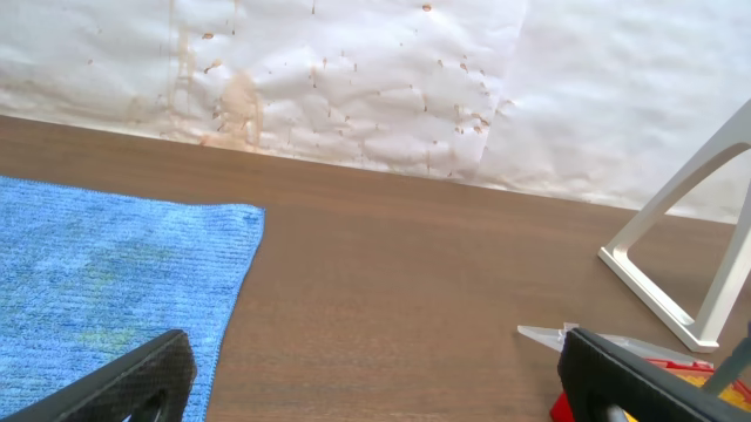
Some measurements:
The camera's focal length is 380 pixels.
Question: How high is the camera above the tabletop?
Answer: 24.7 centimeters

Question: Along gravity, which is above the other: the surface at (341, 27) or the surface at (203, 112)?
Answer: The surface at (341, 27)

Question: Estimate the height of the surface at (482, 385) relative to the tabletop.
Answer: 0.0 centimeters

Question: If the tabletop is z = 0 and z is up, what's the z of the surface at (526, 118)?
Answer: 12.5 centimeters

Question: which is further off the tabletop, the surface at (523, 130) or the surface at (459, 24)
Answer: The surface at (459, 24)

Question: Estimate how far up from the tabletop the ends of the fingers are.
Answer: 17.0 centimeters

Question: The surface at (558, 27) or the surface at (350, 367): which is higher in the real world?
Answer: The surface at (558, 27)

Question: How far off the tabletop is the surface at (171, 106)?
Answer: 5.1 centimeters

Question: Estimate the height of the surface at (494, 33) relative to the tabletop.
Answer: 23.4 centimeters

